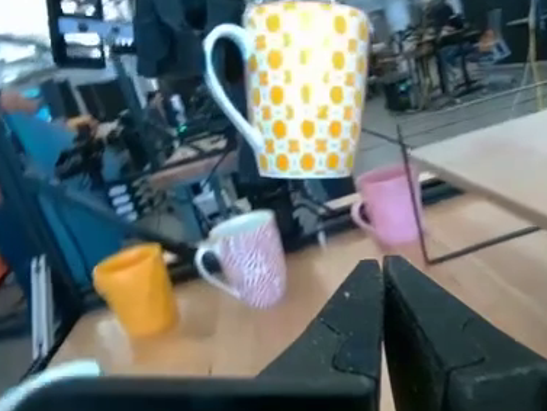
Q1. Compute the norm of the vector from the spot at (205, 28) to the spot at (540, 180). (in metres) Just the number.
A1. 0.260

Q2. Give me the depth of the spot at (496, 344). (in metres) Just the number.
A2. 0.063

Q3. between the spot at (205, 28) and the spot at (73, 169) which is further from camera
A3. spot at (73, 169)

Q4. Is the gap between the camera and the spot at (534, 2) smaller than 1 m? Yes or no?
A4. No

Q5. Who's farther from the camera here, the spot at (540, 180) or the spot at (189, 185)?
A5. spot at (189, 185)

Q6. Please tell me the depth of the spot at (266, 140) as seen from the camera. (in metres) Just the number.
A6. 0.310

